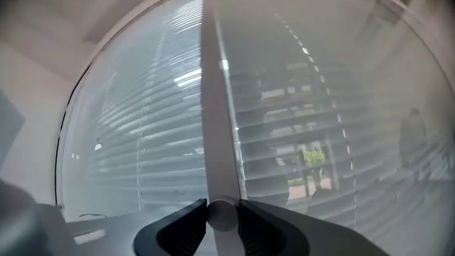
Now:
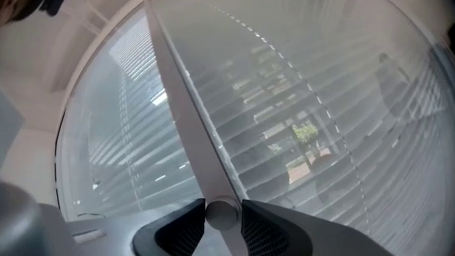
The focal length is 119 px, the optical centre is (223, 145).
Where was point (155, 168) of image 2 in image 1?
[164, 148]
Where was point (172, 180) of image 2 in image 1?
[178, 164]
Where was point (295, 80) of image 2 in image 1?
[320, 109]
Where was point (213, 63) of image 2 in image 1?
[249, 67]
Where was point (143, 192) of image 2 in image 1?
[146, 165]
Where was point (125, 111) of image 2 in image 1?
[150, 84]
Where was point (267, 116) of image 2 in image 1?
[285, 134]
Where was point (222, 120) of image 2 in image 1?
[243, 122]
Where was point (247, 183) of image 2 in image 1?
[249, 190]
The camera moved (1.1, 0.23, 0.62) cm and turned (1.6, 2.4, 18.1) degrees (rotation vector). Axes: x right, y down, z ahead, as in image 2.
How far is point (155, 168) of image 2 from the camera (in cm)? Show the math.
Match in image 1: (164, 148)
Lens distortion: too large to triangulate
Estimated depth ≈ 17.3 cm
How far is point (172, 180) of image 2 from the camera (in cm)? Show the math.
Match in image 1: (178, 164)
Lens distortion: small
Without the rotation = (178, 164) rotated by (-1.6, -2.4, -18.1) degrees = (181, 182)
Parallax in x = 181 - 172 = 9 px, too small to triangulate
Estimated depth ≈ 16.3 cm
